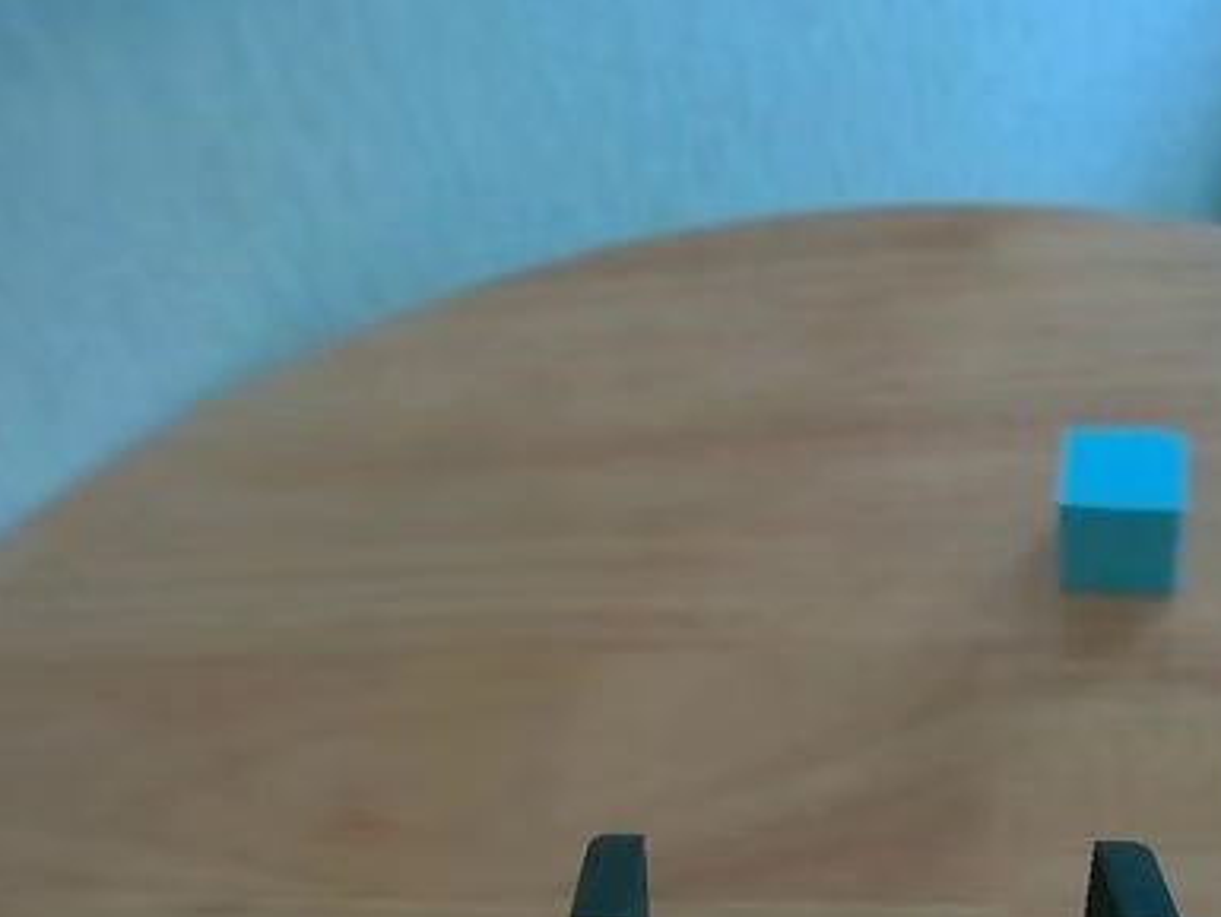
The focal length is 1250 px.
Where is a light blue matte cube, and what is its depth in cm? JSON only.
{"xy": [1117, 496], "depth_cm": 30.4}
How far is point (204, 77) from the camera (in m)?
0.426
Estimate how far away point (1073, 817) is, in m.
0.274
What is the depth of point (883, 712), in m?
0.304
